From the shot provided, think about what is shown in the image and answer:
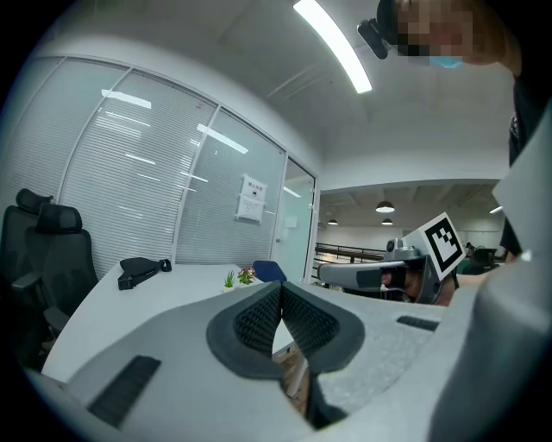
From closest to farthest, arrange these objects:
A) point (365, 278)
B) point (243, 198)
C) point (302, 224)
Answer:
point (365, 278)
point (243, 198)
point (302, 224)

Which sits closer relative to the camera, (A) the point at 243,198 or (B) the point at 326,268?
(B) the point at 326,268

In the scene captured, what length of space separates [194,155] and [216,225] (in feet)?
2.190

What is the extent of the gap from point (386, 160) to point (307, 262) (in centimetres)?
221.9

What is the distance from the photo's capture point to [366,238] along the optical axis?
433.1cm

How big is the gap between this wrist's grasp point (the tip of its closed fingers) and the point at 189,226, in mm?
1152

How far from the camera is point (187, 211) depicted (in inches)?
38.16

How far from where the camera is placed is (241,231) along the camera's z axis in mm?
1335

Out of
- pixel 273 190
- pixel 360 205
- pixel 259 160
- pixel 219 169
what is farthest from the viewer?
pixel 360 205

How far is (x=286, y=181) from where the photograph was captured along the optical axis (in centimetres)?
186.9

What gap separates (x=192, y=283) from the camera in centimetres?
64.9

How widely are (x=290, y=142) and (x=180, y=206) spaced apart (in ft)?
5.753

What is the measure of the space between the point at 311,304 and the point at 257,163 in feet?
5.200

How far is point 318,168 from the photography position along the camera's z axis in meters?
2.433

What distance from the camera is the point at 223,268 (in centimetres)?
105.6

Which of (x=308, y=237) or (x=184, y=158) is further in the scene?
(x=308, y=237)

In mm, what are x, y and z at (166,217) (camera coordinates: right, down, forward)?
(-873, -19, 836)

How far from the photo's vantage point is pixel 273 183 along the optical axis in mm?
1640

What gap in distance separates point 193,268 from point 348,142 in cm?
316.2

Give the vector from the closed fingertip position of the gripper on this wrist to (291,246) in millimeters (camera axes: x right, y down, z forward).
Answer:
(196, 359, 1843)

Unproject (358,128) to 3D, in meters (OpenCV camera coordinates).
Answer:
(1.637, -1.857, 2.073)

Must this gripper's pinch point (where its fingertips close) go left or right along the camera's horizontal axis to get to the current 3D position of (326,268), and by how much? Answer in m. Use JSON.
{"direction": "right", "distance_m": 0.055}

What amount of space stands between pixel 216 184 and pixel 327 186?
2010mm

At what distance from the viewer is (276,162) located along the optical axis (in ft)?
5.489

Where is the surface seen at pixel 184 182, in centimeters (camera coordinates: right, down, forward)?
(-77.7, -30.7, 92.5)

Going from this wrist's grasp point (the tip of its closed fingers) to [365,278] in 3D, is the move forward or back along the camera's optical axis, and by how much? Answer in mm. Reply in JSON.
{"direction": "forward", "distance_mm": 23}

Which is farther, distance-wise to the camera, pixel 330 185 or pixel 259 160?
pixel 330 185
